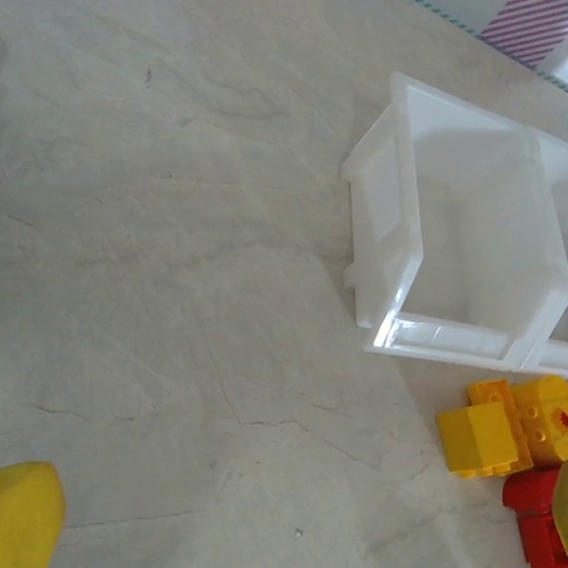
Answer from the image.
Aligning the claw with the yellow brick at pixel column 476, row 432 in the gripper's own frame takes 108 millimeters to the right and 136 millimeters down.
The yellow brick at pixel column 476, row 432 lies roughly 245 millimeters from the fingertips.
